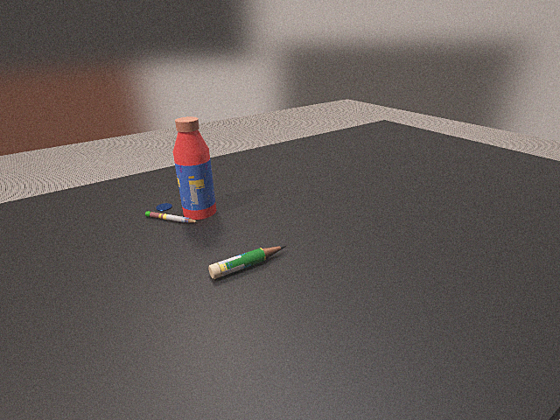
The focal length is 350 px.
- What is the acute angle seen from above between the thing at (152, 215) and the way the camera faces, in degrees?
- 71 degrees.
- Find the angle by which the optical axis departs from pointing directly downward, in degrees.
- 62 degrees.
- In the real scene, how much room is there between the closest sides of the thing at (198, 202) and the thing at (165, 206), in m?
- 0.024 meters.
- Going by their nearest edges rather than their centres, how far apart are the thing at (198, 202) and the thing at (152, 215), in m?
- 0.007 meters.
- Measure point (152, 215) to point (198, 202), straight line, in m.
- 0.074 meters.
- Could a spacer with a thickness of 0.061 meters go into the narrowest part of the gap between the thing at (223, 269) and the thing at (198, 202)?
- Yes.
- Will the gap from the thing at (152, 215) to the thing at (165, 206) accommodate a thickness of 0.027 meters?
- No.
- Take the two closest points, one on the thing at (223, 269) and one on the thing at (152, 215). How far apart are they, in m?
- 0.115 meters.
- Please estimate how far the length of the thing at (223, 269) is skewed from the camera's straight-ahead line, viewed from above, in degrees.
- 60 degrees.
